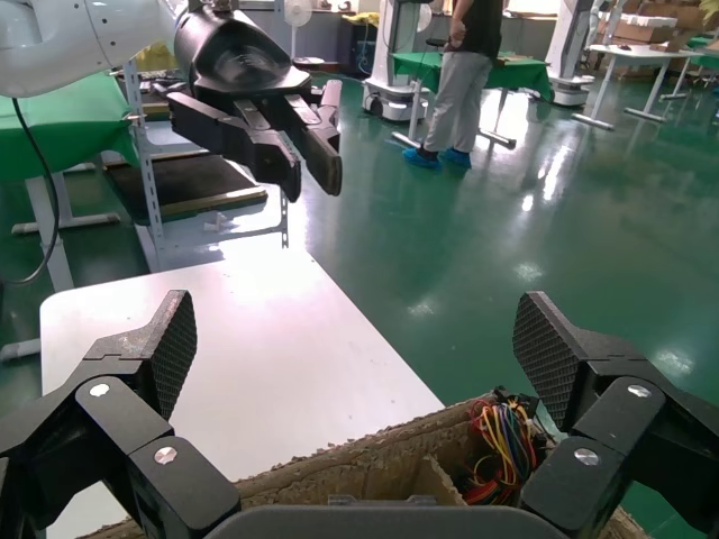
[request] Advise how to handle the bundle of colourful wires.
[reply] Grip gently and avoid snagging or pulling.
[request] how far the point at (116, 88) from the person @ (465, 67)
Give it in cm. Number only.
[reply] 240
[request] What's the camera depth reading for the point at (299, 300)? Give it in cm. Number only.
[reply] 101
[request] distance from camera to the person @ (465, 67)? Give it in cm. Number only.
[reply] 328
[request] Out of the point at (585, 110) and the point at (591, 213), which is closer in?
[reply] point at (591, 213)
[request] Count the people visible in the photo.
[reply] One person
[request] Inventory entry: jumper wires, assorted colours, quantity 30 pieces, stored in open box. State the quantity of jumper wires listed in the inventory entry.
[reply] 30 pieces
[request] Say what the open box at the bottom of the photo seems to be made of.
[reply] It seems to be made of worn brown cardboard.
